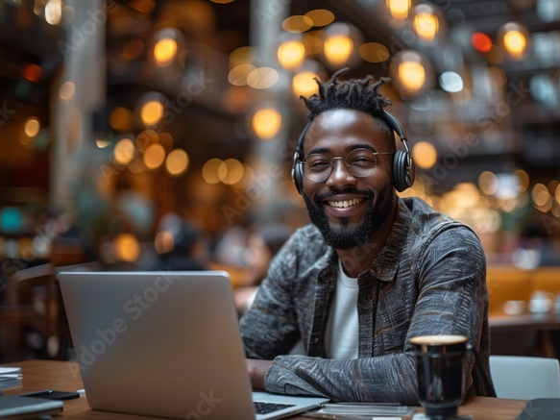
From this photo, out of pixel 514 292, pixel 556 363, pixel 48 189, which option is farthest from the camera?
pixel 48 189

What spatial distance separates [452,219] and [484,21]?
9.72 meters

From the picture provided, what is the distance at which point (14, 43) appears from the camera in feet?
25.5

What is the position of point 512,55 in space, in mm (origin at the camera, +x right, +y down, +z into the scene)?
(2117, -1416, 7371)

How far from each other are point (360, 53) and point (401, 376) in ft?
53.9

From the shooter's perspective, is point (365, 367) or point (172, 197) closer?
point (365, 367)

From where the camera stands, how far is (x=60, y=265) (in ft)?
23.4

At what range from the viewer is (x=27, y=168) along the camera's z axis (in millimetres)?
9175

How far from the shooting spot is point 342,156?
1.86 meters

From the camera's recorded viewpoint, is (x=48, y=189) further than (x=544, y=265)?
Yes

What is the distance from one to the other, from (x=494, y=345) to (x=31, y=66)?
647 cm

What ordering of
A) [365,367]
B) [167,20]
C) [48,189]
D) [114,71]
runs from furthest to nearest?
[167,20] → [114,71] → [48,189] → [365,367]

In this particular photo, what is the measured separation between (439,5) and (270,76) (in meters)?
2.55

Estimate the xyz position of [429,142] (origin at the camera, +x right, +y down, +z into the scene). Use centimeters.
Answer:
(325, -146, 1738)

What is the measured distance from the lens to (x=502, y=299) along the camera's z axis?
255 inches

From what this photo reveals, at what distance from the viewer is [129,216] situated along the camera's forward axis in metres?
11.6

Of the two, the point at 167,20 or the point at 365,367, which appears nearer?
the point at 365,367

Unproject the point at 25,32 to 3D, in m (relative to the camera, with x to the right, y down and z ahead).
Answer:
(-2.64, -1.85, 7.92)

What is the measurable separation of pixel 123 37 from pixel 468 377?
12143 millimetres

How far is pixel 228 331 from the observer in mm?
1279

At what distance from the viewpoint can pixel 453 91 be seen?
18805 millimetres

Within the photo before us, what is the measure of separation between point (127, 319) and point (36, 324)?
199 inches

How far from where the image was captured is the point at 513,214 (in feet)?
56.7
